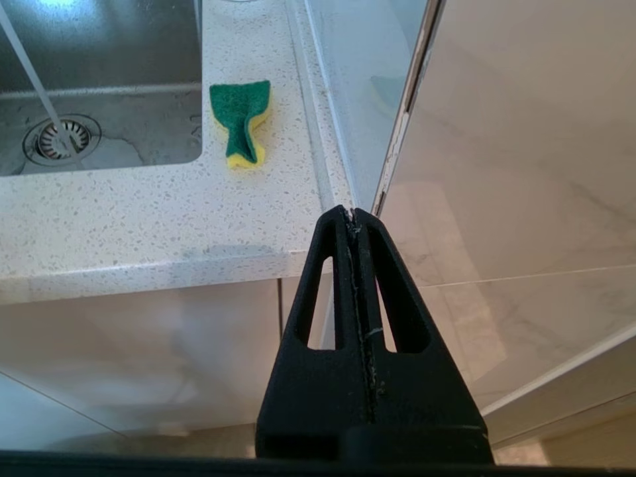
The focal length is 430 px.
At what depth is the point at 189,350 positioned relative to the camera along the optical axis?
1.498ft

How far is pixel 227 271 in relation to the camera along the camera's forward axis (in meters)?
0.330

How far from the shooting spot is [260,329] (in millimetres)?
434

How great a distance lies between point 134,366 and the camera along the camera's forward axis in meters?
0.474

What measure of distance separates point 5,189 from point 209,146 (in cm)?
16.9

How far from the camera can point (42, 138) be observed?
2.105 feet

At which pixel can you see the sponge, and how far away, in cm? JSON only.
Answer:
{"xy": [241, 120], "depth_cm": 37.7}

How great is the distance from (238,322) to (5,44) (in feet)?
1.946

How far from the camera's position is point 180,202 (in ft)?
1.144

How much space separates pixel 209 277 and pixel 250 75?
0.728ft

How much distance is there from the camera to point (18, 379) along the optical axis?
1.498ft

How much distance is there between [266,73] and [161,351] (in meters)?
0.310

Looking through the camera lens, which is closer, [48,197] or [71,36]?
[48,197]

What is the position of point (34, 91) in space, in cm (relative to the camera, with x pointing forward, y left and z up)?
(69.0, 46.8, 24.2)

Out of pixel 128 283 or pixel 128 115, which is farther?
pixel 128 115

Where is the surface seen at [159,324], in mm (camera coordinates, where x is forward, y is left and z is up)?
(396, 149, -81)

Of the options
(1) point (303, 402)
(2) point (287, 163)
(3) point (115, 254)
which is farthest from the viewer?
(2) point (287, 163)

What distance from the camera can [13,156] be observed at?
62.1 centimetres
